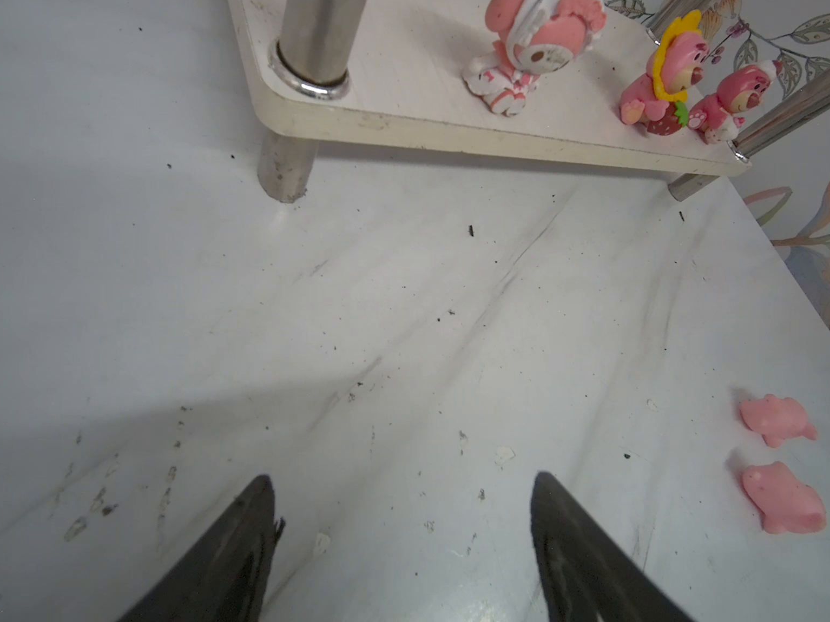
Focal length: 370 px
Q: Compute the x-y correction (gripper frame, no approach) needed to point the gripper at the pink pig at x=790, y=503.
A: Move the gripper 0.253 meters to the right and 0.136 meters down.
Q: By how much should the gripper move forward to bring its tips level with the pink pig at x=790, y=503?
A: The pink pig at x=790, y=503: 0.088 meters.
